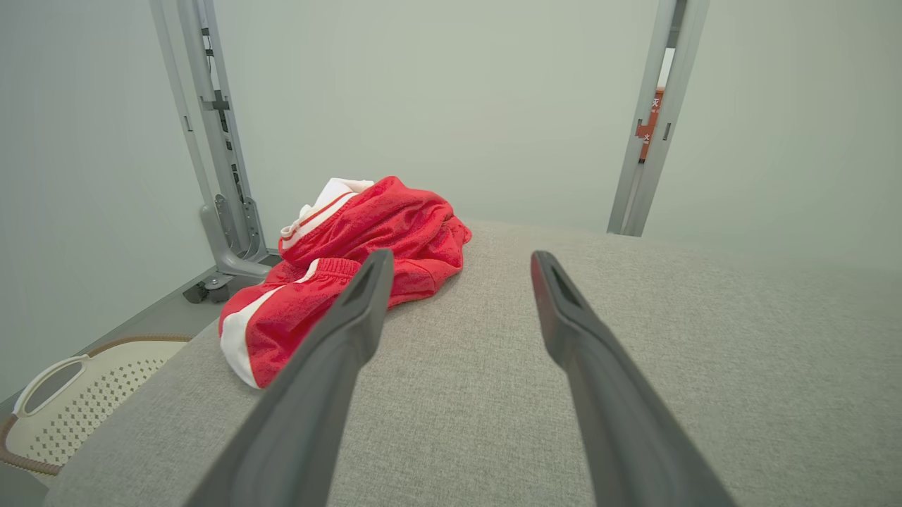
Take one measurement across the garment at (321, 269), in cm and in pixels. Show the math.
Actual size ≈ 25.0 cm
Opposite edges: (220, 326), (446, 201)
Size in the image = √((446 − 220)² + (326 − 201)²) = 258 px
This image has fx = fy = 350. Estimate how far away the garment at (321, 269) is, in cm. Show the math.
Distance from the camera = focal length × actual size ÷ size in the image = 350 × 25.0 ÷ 258 = 33.9 cm
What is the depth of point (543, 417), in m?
0.24
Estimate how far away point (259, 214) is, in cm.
101.1
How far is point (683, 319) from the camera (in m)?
0.32
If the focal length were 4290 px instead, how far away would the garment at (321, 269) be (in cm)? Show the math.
Distance from the camera = focal length × actual size ÷ size in the image = 4290 × 25.0 ÷ 258 = 415.7 cm
